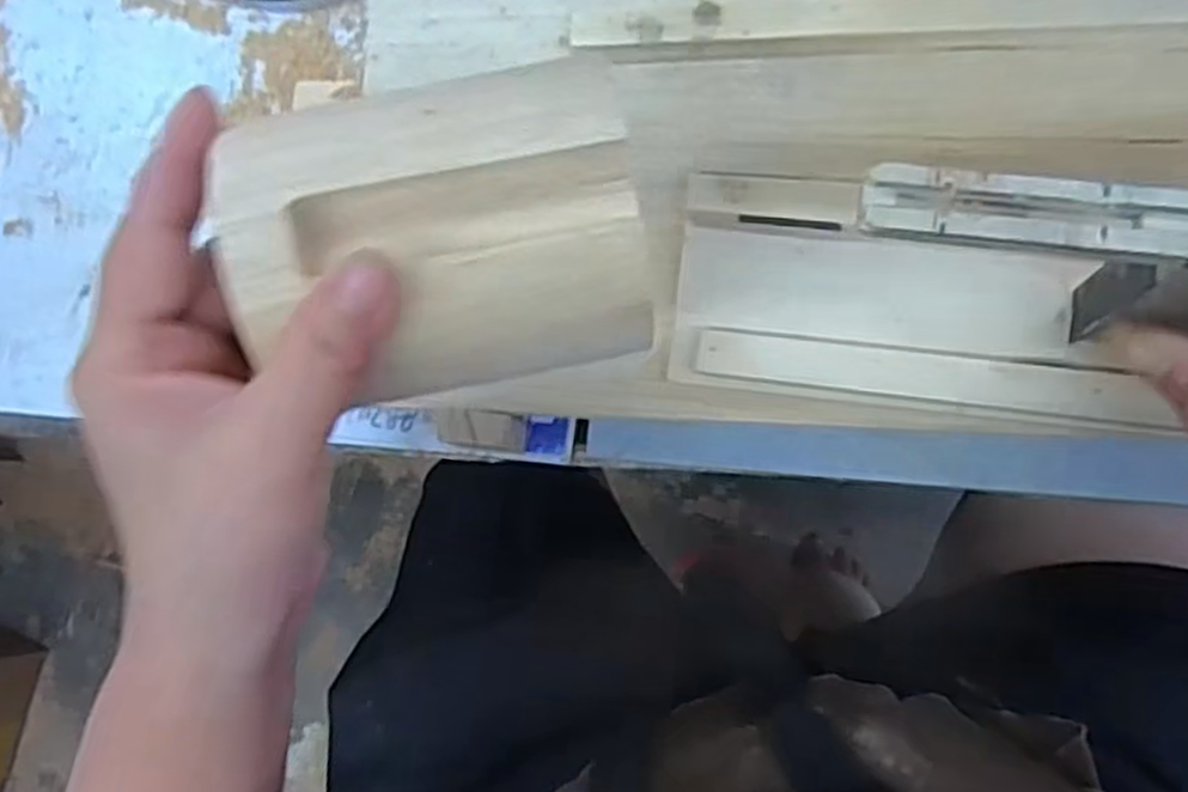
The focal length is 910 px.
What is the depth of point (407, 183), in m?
0.208
